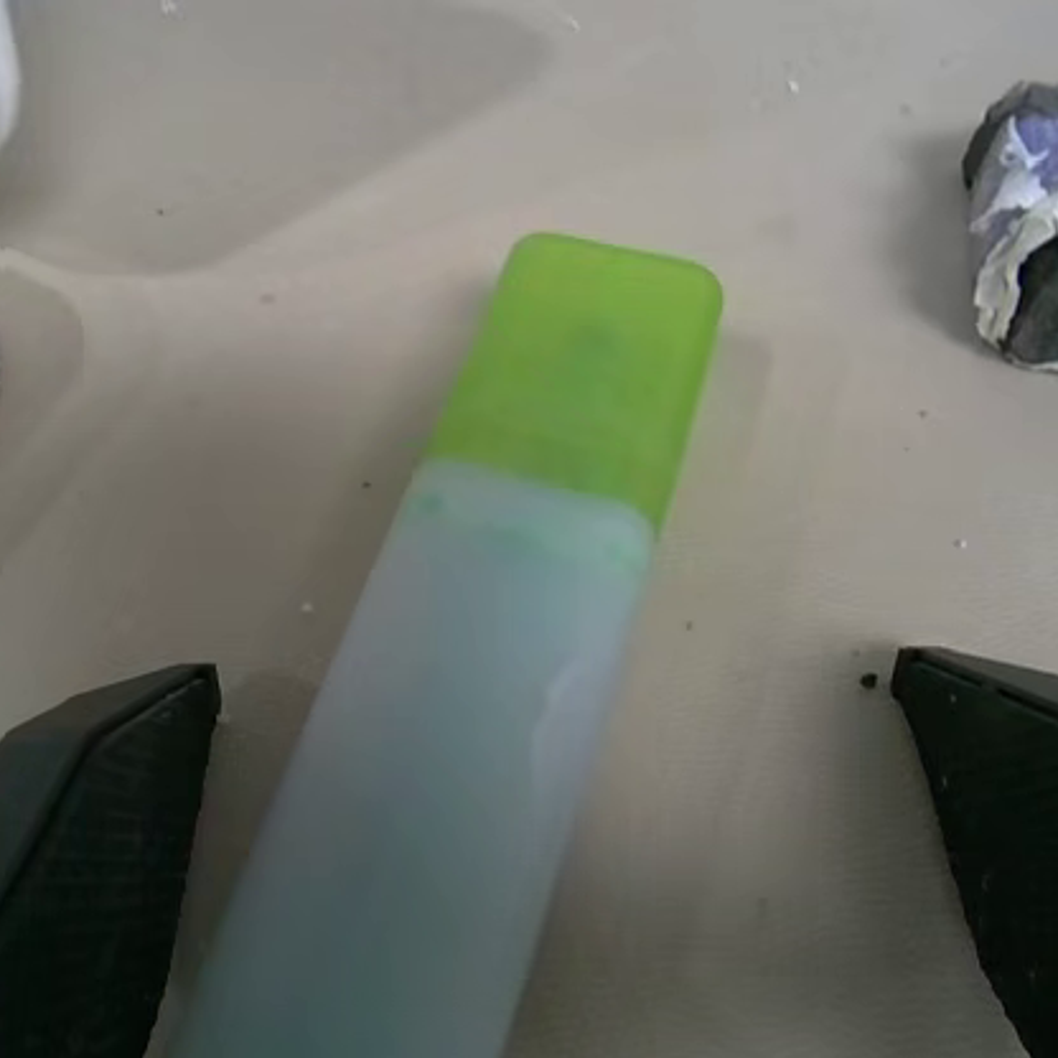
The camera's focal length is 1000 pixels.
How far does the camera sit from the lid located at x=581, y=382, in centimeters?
Estimated at 10.1 centimeters.
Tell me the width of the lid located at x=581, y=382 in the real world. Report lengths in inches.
I'd estimate 0.9 inches.
